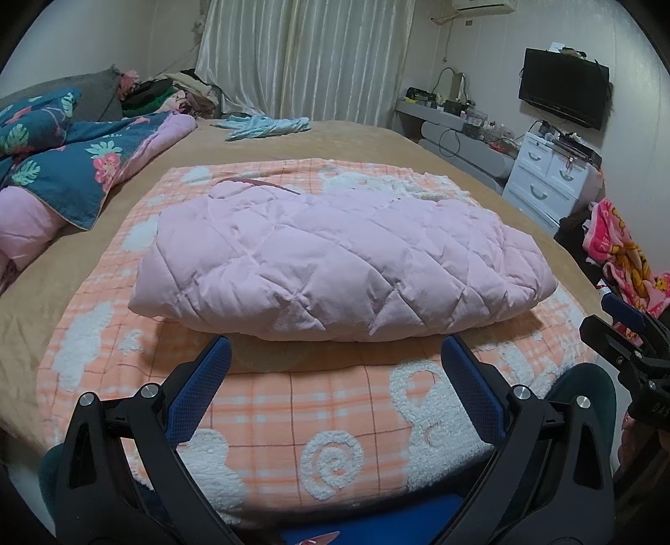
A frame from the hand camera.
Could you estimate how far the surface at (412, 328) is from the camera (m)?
0.258 meters
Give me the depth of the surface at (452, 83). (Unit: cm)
216.1 centimeters
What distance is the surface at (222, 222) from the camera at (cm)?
27.9 centimeters
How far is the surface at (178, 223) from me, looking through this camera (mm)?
232 millimeters
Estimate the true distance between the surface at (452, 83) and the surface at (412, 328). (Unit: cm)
313.1 centimeters
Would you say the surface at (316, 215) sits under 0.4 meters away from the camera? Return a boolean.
true
